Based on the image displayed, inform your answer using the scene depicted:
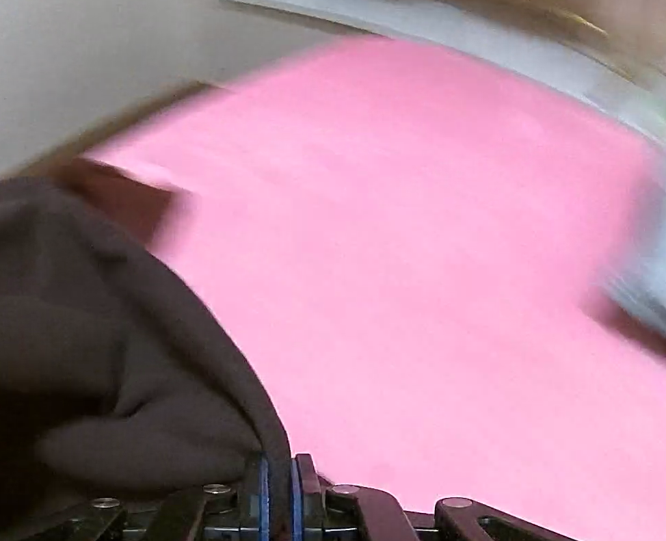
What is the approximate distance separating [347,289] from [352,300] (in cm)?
1.4

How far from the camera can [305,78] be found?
30.84 inches

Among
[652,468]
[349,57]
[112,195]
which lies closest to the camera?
[652,468]

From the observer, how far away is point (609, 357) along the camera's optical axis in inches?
17.24

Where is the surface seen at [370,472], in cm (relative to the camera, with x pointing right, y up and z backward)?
(2.9, -14.3, -34.4)

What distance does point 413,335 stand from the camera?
1.428 feet

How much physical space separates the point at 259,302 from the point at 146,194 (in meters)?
0.212

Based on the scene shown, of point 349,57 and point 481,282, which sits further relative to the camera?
point 349,57

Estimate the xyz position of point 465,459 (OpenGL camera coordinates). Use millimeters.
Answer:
(103, -139, -357)

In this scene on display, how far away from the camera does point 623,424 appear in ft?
1.274

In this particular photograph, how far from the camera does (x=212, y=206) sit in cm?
54.1

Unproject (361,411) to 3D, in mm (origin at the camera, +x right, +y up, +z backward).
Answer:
(23, -107, -379)

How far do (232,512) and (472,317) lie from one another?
1.291ft

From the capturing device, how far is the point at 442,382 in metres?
0.404

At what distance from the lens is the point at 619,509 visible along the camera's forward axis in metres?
0.333

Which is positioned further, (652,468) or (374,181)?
(374,181)

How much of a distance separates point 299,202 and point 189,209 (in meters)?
0.120

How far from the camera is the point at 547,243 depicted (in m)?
0.541

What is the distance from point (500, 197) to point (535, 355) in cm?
23.1

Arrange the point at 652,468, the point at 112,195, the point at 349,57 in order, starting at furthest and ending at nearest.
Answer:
the point at 349,57 > the point at 112,195 > the point at 652,468

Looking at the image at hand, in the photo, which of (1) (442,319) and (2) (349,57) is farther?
(2) (349,57)

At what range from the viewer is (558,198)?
60.8 centimetres

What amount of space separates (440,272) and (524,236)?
0.128m
